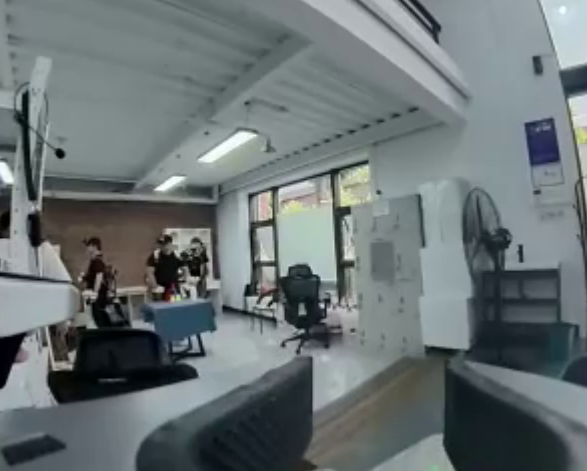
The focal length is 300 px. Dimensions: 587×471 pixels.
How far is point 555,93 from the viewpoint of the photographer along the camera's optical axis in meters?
2.005

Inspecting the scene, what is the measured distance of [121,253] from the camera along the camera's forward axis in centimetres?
563.7

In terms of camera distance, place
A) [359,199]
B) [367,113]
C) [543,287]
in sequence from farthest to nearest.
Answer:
[359,199]
[367,113]
[543,287]

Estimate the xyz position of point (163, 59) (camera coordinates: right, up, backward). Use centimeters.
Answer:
(-110.6, 136.1, -223.7)

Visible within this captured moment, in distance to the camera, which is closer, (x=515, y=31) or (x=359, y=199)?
(x=515, y=31)

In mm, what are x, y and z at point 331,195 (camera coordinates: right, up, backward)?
(582, 629, -4741)

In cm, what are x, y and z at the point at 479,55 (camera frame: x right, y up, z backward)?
(196.3, 203.9, -258.1)

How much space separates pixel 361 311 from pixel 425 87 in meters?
2.497

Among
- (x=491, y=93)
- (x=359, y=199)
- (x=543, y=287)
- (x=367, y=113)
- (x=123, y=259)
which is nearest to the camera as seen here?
(x=543, y=287)

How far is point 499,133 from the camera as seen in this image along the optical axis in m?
2.481

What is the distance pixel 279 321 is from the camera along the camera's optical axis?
4.930 meters

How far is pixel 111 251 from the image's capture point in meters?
5.561

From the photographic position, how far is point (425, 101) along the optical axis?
2.407 metres

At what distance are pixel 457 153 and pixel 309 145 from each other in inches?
90.72

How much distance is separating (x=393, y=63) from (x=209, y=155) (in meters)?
2.460

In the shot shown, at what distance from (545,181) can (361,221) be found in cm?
201.6

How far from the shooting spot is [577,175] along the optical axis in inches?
75.60

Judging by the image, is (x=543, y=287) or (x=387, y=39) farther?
(x=543, y=287)

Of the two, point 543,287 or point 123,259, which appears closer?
point 543,287

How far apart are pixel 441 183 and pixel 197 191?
195.42 inches

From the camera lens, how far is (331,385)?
2.668m

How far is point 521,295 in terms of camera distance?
88.78 inches

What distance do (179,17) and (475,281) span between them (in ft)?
10.258
